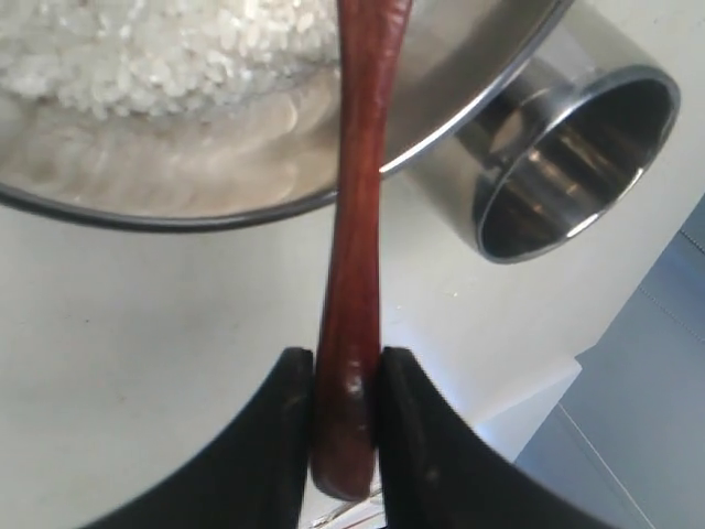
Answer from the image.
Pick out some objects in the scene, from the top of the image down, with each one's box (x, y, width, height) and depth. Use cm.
metal bowl: [0, 0, 572, 231]; 12.3 cm
white rice: [0, 0, 338, 119]; 10.1 cm
stainless steel cup: [410, 2, 270, 260]; 16.5 cm

